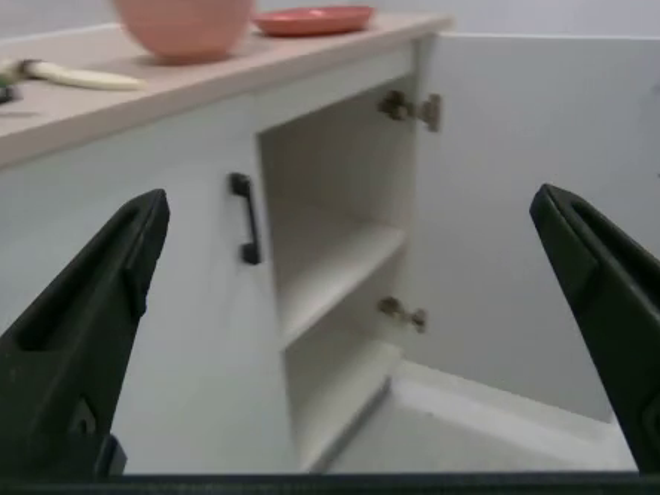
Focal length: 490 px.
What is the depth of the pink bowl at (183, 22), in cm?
49.8
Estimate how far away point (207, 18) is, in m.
0.471
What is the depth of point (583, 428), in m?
1.013
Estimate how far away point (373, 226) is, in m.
0.936
